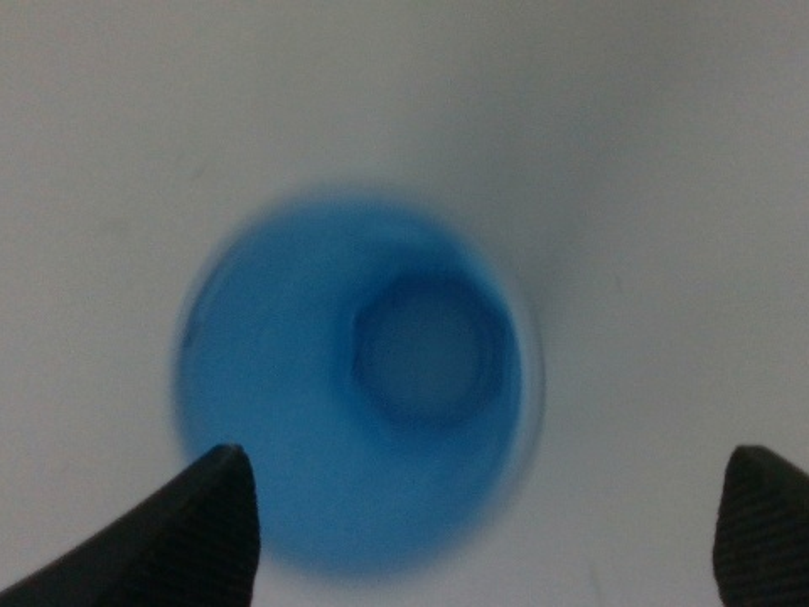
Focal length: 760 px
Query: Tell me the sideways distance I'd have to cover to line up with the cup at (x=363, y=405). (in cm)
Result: left by 2.9 centimeters
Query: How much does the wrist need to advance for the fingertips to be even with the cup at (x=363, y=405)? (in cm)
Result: roughly 9.5 centimeters
